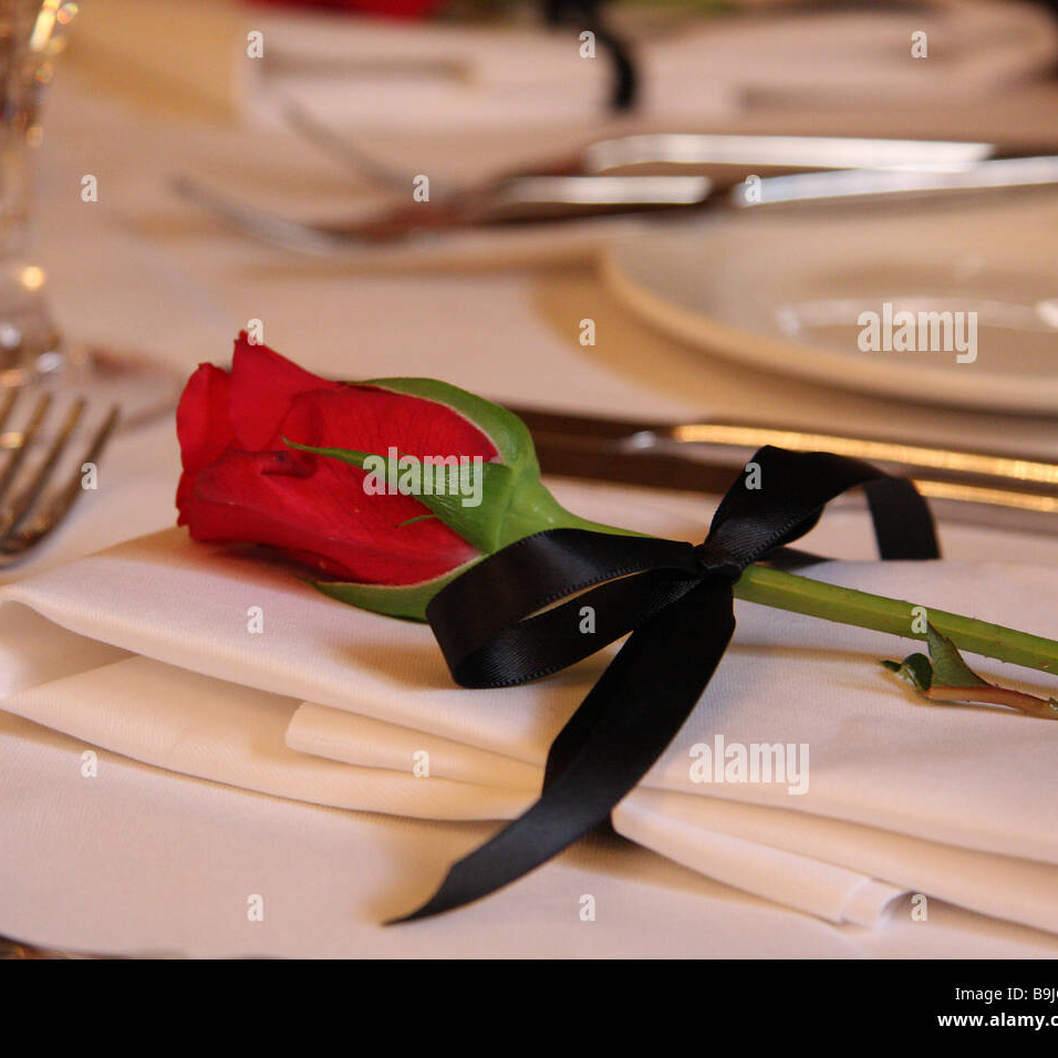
[request] I'd like the real length of the green sepal at (447,504), please. Use a full sentence.
[reply] Measured along its longest side, the green sepal at (447,504) is about 3.0 cm.
[request] Along whichever side is longest, how long is the rose bud at (350,477)? Use a full sentence.
[reply] The estimate for the length of the rose bud at (350,477) is 5.3 cm.
[request] Calculate the distance from the green sepal at (447,504) to the ribbon tail at (604,743). Use a full sentence.
[reply] The real-world distance between the green sepal at (447,504) and the ribbon tail at (604,743) is approximately 3.8 cm.
